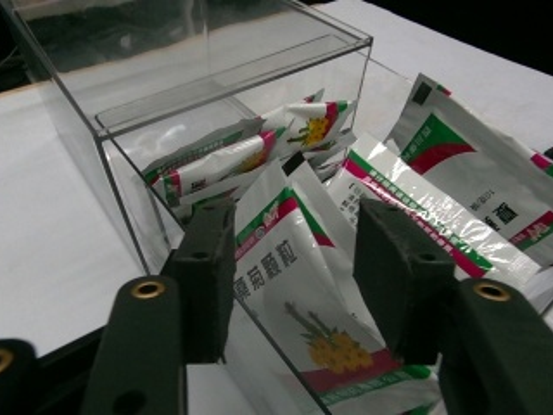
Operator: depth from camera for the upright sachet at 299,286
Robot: The camera is 10.8 centimetres from the upright sachet at 299,286.
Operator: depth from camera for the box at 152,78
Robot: The camera is 33.2 centimetres from the box at 152,78.
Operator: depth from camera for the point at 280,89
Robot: The camera is 18.8 centimetres from the point at 280,89.
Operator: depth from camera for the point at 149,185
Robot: The camera is 13.4 centimetres from the point at 149,185.
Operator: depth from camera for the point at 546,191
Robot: The camera is 14.2 centimetres from the point at 546,191.
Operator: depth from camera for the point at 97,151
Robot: The camera is 14.4 centimetres from the point at 97,151.
